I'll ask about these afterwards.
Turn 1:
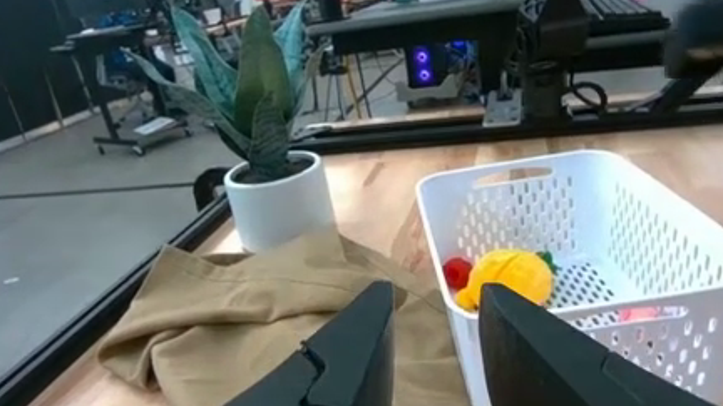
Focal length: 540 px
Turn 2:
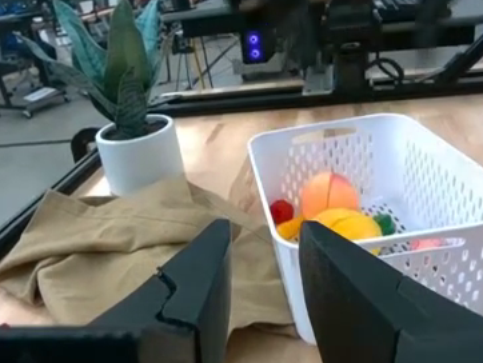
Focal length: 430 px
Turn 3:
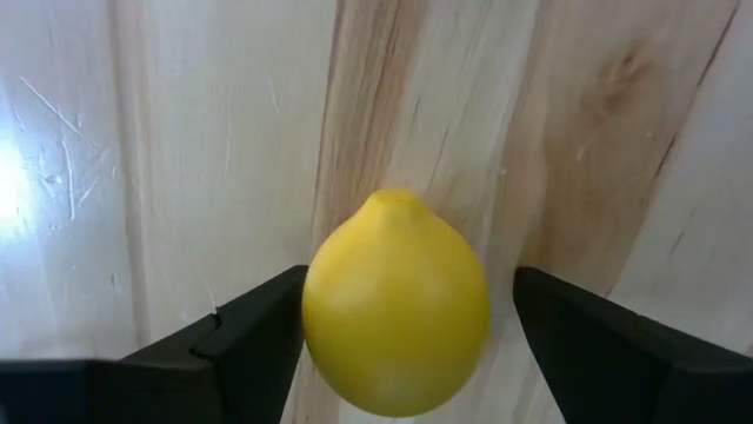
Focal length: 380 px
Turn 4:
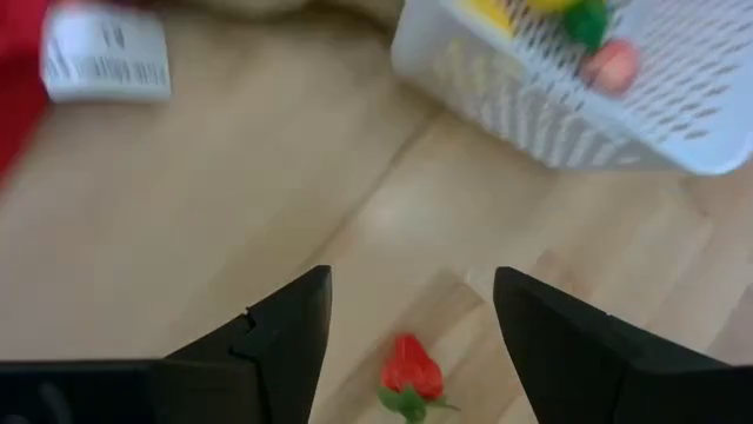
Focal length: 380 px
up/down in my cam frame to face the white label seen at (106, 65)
up

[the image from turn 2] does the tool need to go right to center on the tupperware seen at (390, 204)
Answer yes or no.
yes

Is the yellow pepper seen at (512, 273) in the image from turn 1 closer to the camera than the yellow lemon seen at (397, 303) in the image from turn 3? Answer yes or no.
no

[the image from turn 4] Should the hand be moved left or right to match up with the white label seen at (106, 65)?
left

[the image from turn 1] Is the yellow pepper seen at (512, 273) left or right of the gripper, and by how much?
right 2.7 inches

